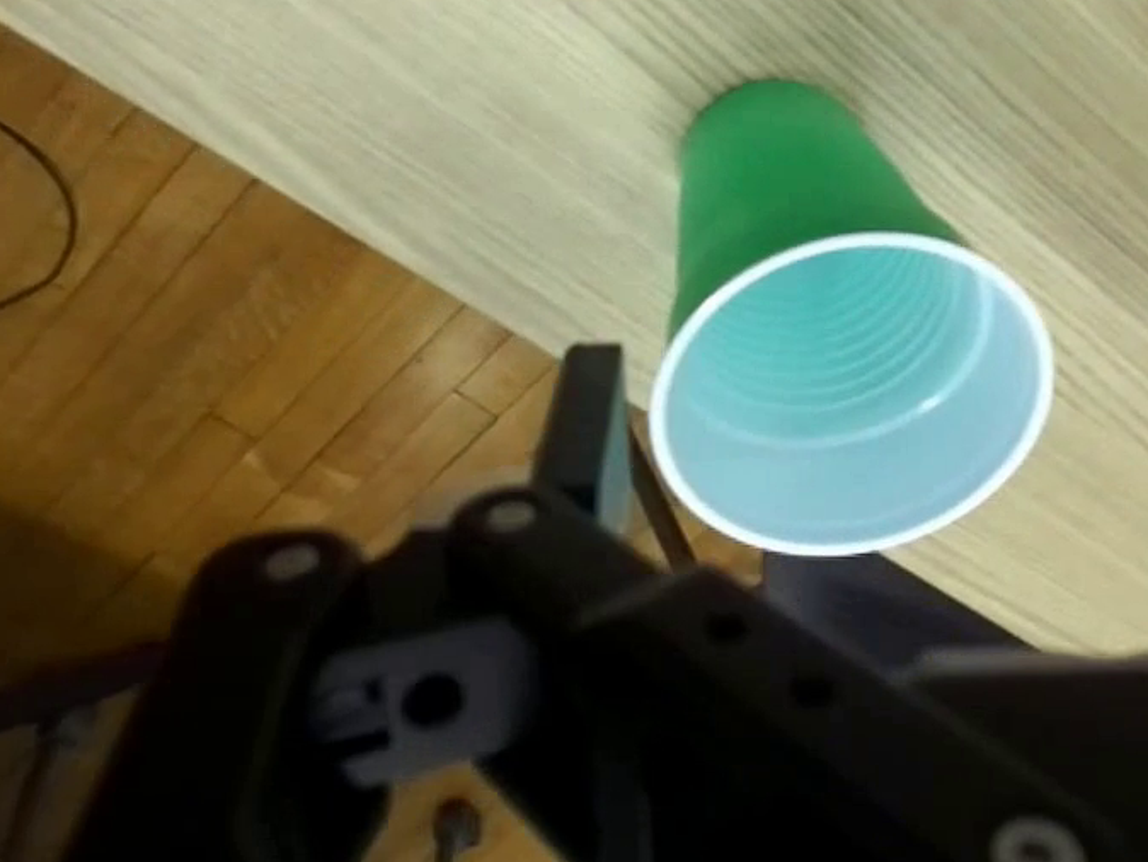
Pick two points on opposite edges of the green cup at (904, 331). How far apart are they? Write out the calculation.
Physical size: about 8.5 cm
Opposite edges: (675, 302), (1051, 351)
Size in the image = sqrt((1051 - 675)^2 + (351 - 302)^2) = 379 px
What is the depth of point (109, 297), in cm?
120.7
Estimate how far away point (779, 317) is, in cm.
35.9
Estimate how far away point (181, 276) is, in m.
1.21
